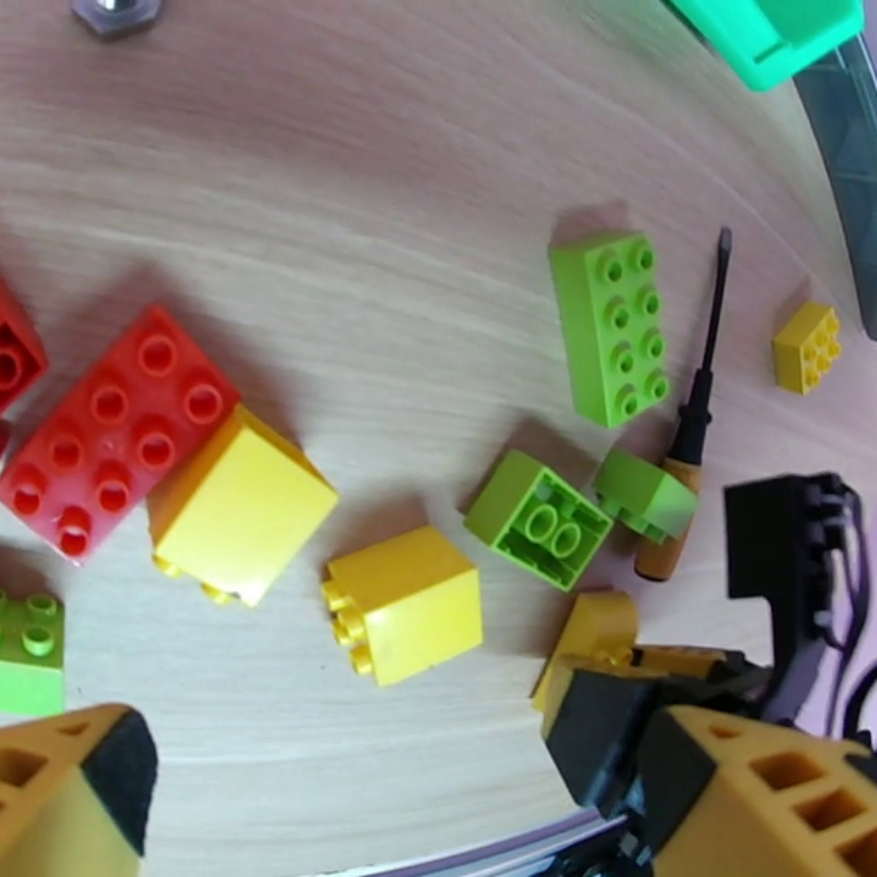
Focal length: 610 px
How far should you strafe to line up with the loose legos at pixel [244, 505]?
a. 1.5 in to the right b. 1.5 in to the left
b. 1.5 in to the left
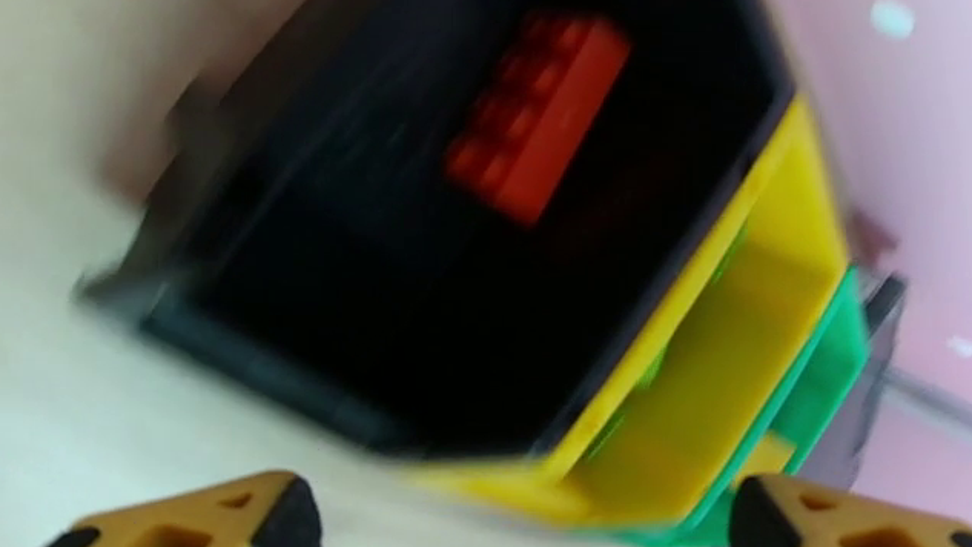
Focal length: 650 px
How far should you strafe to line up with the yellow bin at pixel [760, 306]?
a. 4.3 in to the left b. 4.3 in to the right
b. 4.3 in to the right
